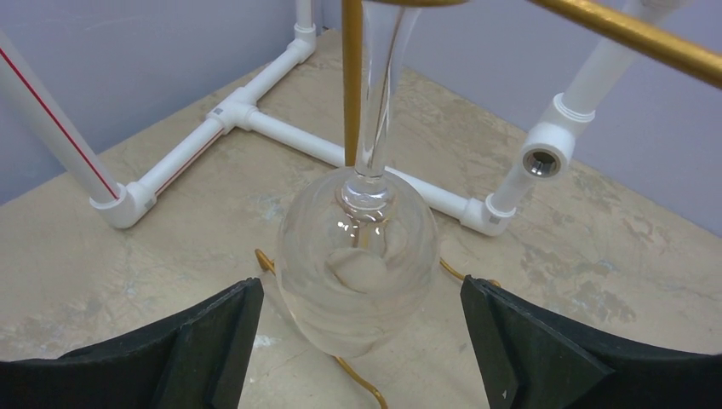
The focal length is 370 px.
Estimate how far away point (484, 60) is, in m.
0.526
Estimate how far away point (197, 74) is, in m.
0.529
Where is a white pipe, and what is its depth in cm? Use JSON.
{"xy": [23, 89], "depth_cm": 25.2}
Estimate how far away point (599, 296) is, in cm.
39.8
